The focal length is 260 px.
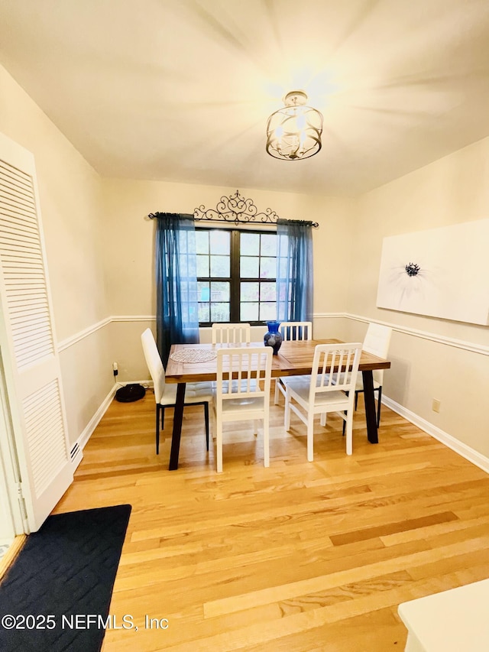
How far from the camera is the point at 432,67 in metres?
1.37

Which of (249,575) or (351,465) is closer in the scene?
(249,575)

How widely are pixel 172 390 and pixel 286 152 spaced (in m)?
2.23

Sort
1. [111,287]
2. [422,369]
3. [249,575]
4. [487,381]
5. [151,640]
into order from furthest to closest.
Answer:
[111,287]
[422,369]
[487,381]
[249,575]
[151,640]

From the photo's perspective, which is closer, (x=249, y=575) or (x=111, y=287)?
(x=249, y=575)

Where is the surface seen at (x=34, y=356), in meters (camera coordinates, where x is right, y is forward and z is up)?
(-1.20, 1.49, -0.17)

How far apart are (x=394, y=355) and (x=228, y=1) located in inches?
121

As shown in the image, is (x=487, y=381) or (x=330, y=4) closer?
(x=330, y=4)

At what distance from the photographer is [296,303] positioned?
3523 mm

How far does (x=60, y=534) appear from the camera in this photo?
4.91 ft

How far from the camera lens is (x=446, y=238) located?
91.1 inches

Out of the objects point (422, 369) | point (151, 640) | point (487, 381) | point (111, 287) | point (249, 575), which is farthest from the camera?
point (111, 287)

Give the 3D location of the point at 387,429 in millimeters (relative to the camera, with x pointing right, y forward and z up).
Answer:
(1420, 2594, -1030)

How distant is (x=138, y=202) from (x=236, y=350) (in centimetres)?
236

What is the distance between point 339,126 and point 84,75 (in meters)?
1.66

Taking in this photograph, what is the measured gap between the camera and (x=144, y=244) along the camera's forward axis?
3.17 metres

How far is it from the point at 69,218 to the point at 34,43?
1107 mm

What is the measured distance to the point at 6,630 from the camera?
3.56ft

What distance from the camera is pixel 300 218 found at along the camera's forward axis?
3.48 metres

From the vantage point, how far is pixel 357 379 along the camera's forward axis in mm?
2684

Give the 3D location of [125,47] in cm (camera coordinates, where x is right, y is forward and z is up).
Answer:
(-58, 128, 137)

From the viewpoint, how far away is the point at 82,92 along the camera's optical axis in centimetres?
162

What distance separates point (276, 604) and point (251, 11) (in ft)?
8.54
